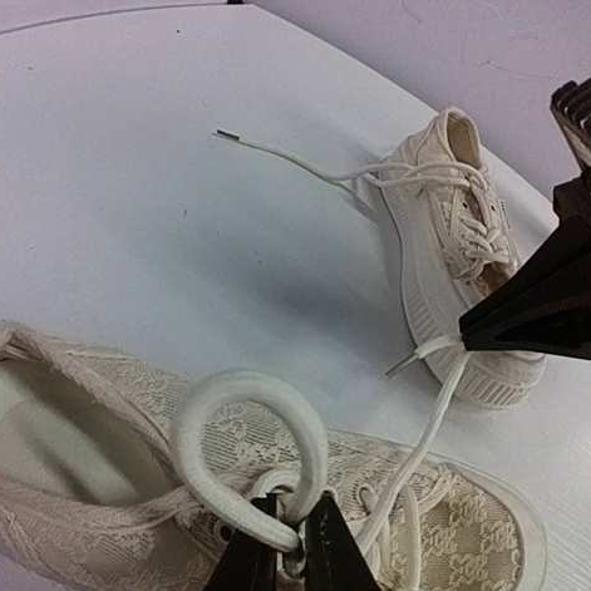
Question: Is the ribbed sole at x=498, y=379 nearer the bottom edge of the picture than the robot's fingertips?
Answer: No.

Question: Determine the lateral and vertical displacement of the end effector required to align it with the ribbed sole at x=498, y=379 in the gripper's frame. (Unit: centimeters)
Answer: It's 11.0 centimeters right and 4.8 centimeters down in the gripper's frame.

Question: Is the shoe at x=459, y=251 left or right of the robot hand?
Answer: Confirmed: right.

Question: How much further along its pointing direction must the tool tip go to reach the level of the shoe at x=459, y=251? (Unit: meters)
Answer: Around 0.176 meters to go.

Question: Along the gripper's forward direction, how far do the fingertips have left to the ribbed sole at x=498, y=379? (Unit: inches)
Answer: It's 4.4 inches.

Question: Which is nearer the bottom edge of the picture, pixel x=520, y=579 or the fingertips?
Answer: Pixel x=520, y=579 is nearer the bottom of the picture than the fingertips.

